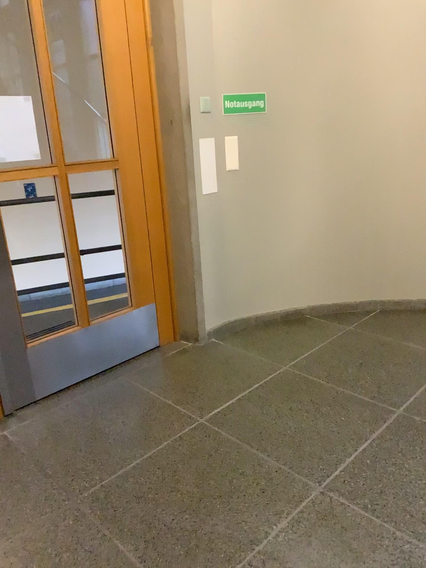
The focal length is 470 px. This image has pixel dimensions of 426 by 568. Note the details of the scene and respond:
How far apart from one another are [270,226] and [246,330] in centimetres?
74

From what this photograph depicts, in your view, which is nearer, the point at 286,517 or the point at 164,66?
the point at 286,517

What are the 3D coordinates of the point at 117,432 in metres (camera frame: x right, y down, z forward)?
(-0.45, 0.73, 2.24)

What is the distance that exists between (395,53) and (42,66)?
2165 mm

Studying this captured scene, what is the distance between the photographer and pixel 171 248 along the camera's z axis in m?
2.96

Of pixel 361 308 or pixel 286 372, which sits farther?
pixel 361 308

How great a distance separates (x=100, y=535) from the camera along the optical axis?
1667 millimetres

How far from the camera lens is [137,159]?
2787 mm

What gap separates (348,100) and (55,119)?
1.86 meters

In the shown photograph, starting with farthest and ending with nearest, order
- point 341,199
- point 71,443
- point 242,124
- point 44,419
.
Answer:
point 341,199, point 242,124, point 44,419, point 71,443

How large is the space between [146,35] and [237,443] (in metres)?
2.22

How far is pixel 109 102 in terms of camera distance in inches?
101

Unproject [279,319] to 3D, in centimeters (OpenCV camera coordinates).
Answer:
(49, 30, 340)

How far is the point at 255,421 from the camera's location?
2.27 metres

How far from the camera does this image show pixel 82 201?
3584 mm

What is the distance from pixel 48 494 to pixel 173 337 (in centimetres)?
138

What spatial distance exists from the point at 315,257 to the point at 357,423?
1.47 meters

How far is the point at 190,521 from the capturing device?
1.70 m

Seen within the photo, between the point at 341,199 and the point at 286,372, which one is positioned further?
the point at 341,199

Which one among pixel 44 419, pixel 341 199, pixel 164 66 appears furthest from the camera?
pixel 341 199

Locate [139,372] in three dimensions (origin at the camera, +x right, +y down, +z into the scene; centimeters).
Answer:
(-43, 57, 282)

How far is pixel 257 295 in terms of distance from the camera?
11.1 ft

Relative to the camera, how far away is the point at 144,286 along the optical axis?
3008 millimetres
